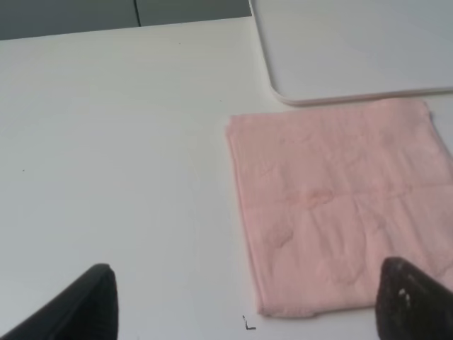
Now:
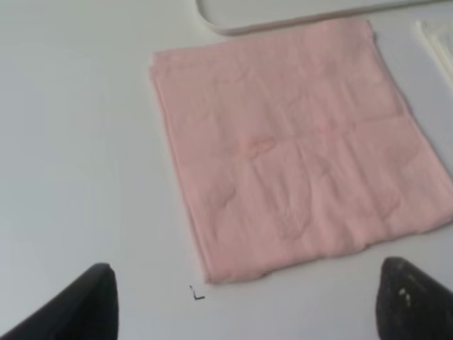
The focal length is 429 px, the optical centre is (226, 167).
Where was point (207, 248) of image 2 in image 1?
[263, 281]
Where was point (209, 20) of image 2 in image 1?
[280, 92]
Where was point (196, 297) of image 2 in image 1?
[247, 327]
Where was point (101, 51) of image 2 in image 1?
[187, 111]
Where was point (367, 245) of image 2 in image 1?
hidden
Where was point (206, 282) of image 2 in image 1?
[259, 312]
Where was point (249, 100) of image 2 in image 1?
[311, 158]
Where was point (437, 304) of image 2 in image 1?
on the gripper
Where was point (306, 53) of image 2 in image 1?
[366, 124]
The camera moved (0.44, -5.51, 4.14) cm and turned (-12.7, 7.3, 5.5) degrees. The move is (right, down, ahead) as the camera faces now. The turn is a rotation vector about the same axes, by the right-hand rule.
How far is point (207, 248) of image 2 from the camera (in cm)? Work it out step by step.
Match in image 1: (263, 281)
Lens distortion: small
Corrected for the turn = (263, 281) rotated by (12.7, -7.3, -5.5) degrees = (214, 182)
Shift in y = 182 − 248 = -66 px
Pixels from centre = 182 − 167 = 15 px
Depth = (focal length × move down − pixels from centre × move ahead) ÷ shift = (429 × (-5.51) − 15 × 4.14) ÷ (-66) = (-2363.79 − 62.1) ÷ (-66) = -2425.89 ÷ (-66) = 36.8 cm
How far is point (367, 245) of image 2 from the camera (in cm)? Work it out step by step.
Match in image 1: hidden, so can't triangulate
Depth ≈ 37.2 cm
